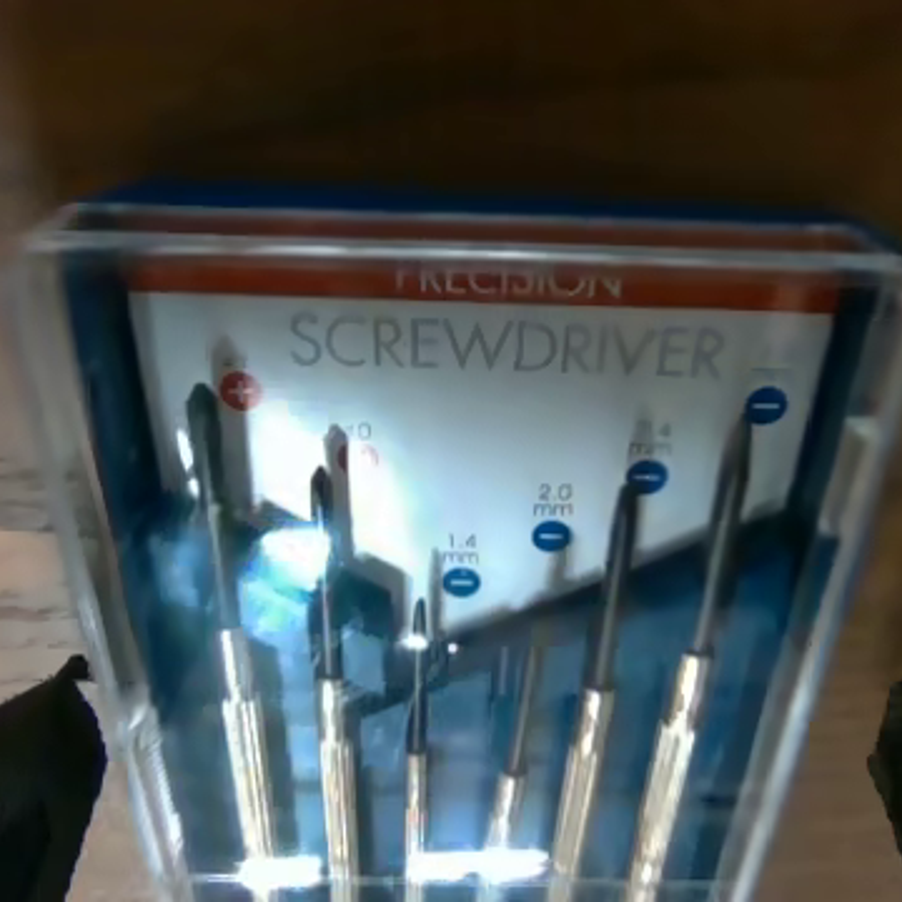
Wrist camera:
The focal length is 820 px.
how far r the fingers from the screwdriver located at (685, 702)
24 mm
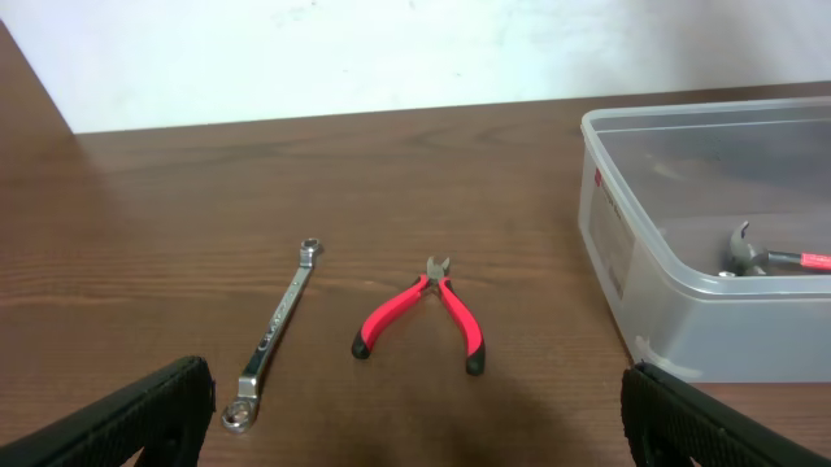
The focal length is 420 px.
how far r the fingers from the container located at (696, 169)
350 mm
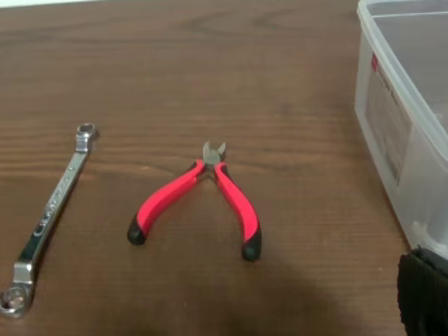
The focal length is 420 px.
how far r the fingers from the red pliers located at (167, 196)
206 mm
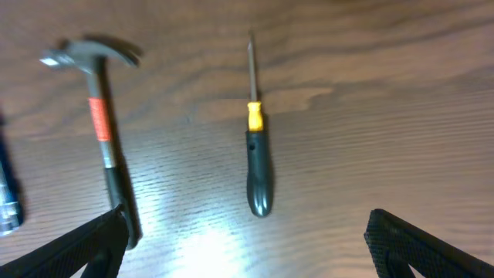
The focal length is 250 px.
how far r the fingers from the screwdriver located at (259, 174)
115 mm
